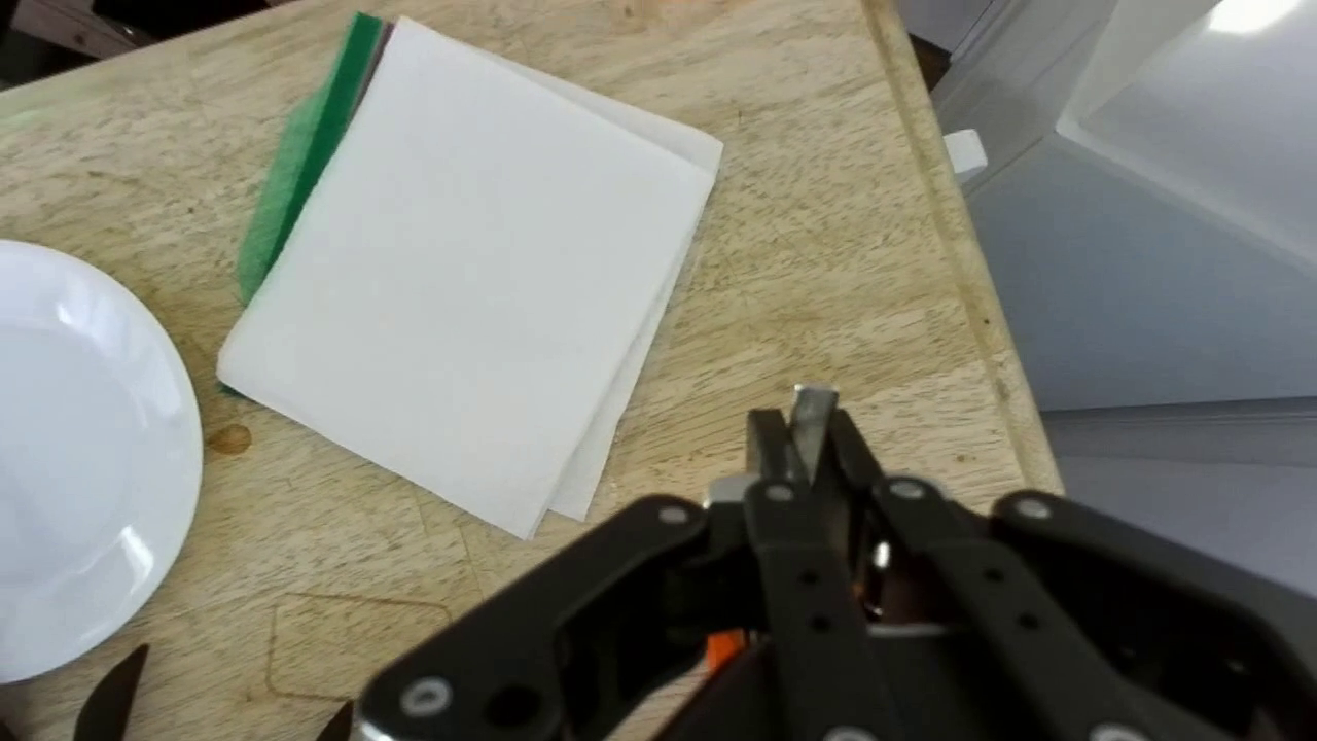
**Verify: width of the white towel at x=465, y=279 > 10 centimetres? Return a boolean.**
True

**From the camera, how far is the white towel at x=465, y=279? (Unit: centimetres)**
30.3 centimetres

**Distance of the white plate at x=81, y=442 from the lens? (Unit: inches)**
11.8 inches

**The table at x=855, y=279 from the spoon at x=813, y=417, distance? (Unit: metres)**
0.162 metres

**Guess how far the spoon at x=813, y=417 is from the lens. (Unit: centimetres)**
16.0 centimetres

